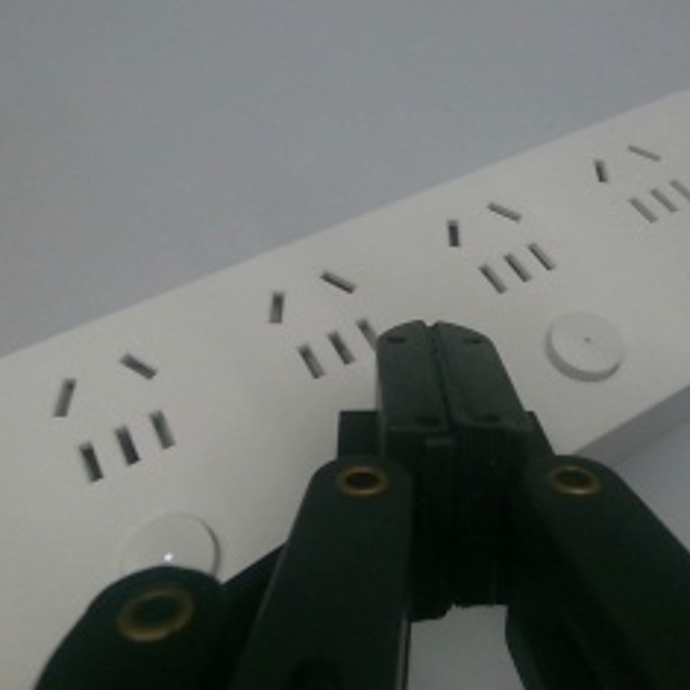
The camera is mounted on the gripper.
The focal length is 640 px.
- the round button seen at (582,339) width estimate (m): 0.014
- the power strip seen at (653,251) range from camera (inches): 5.4
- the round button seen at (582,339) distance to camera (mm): 123
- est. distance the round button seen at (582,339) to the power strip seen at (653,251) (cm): 3.1
